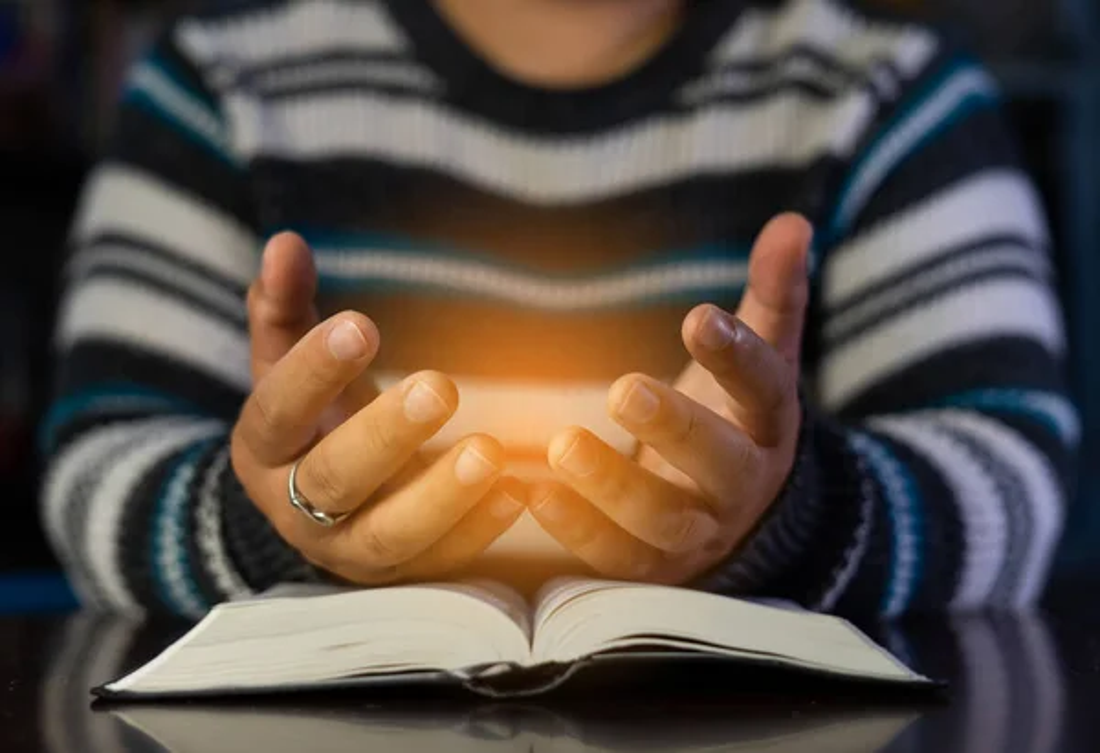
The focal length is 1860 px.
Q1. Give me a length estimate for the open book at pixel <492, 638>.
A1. About 0.250 m.

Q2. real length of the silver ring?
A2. About 0.022 m.

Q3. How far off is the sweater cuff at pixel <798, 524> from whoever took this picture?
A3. About 0.684 m.

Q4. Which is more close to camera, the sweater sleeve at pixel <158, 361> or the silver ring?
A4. The silver ring.

